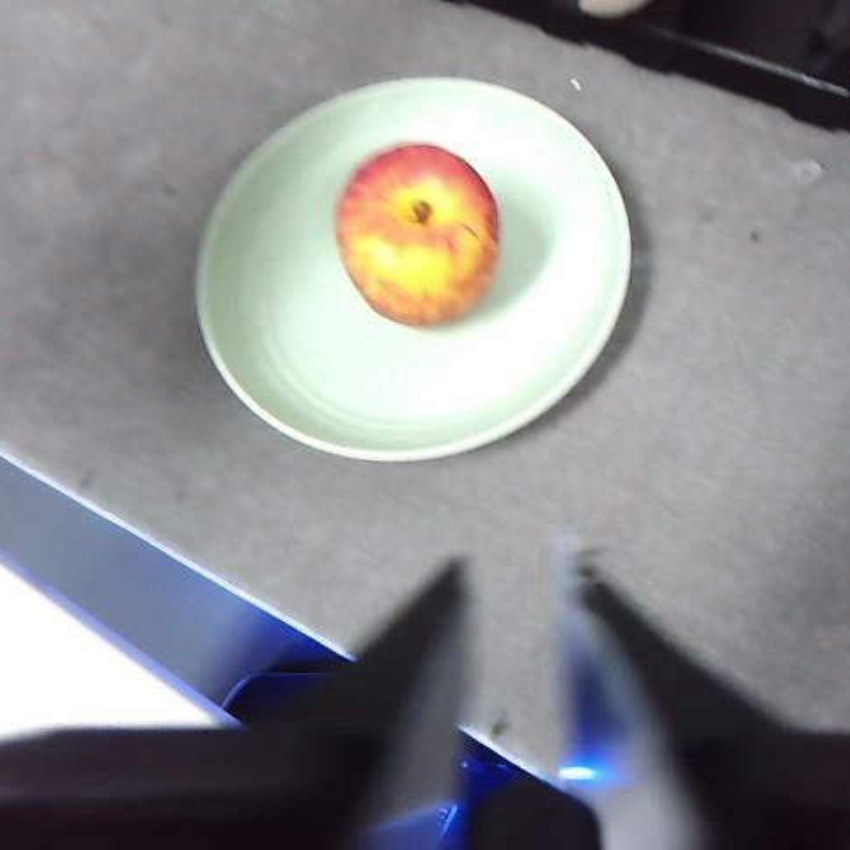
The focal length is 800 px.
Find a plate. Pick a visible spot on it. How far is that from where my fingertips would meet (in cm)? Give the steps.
Where the fingertips would meet: pixel (519, 576), depth ~ 13.4 cm
Plate: pixel (330, 372), depth ~ 37.3 cm
Ahead = object depth - fingertip depth = 37.3 - 13.4 = 23.9 cm
Right of the fingertips ~ -8.9 cm
Down from the fingertips ~ -4.9 cm
Distance = sqrt(ahead**2 + right**2 + down**2) = sqrt(23.9**2 + (-8.9)**2 + (-4.9)**2) = 26.0 cm
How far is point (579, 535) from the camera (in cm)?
34.1
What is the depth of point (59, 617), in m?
0.35
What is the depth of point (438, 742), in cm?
9.6
